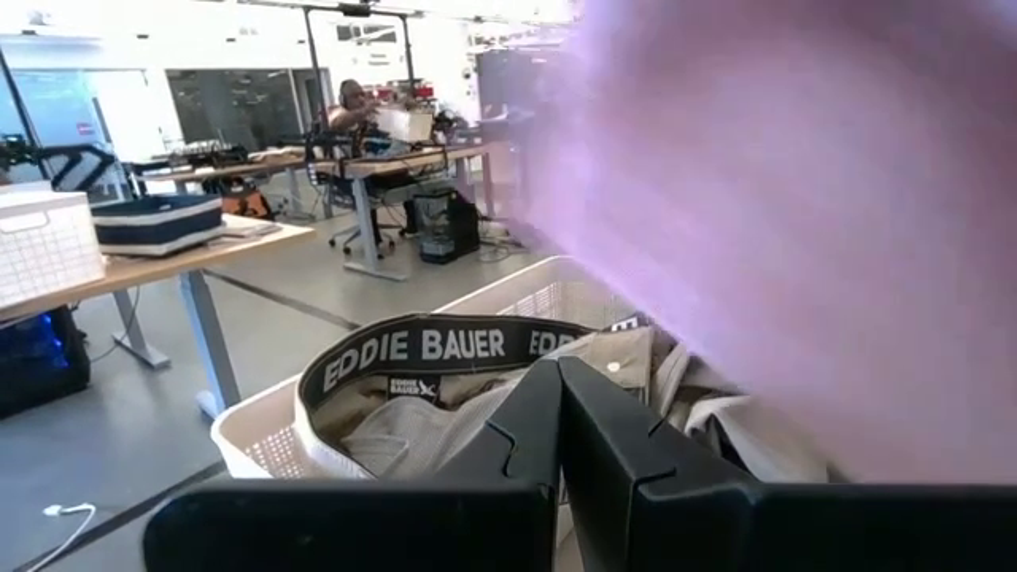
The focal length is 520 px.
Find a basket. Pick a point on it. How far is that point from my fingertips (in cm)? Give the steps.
Where the fingertips would meet: pixel (559, 380), depth ≈ 11.0 cm
Basket: pixel (51, 259), depth ≈ 119.0 cm
Ahead = object depth - fingertip depth = 119.0 - 11.0 = 108.0 cm
Right of the fingertips ≈ -108.6 cm
Down from the fingertips ≈ -9.1 cm
Total distance = √(ahead² + right² + down²) = √(108.0² + (-108.6)² + (-9.1)²) = 153.4 cm
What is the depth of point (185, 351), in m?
2.72
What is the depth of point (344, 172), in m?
3.44
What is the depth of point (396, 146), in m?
3.59
